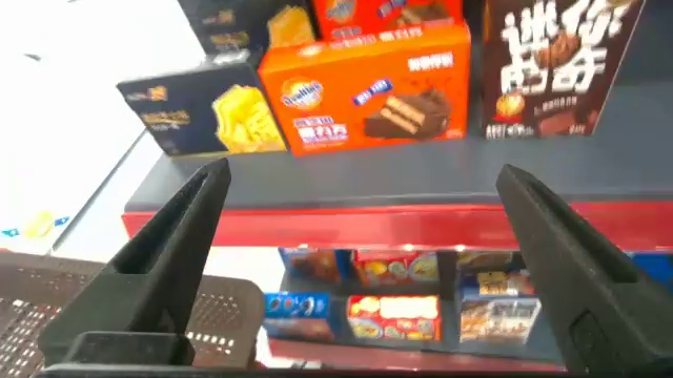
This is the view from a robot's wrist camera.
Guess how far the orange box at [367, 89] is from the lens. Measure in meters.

0.295 m

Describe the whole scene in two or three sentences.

Boxes of packaged snacks stand on dark grey shelves with red edges, with larger orange, dark blue and brown boxes on the upper shelf and smaller colourful packages below. Part of a brown basket with holes is at the lower left. Two dark gripper fingers reach into the view from the bottom corners.

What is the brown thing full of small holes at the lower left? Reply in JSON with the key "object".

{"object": "basket"}

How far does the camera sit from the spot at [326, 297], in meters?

0.602 m

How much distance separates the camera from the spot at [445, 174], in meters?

0.299 m

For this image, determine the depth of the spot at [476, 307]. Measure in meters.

0.492 m

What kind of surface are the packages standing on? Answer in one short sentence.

They are standing on dark grey shelves with red front edges.

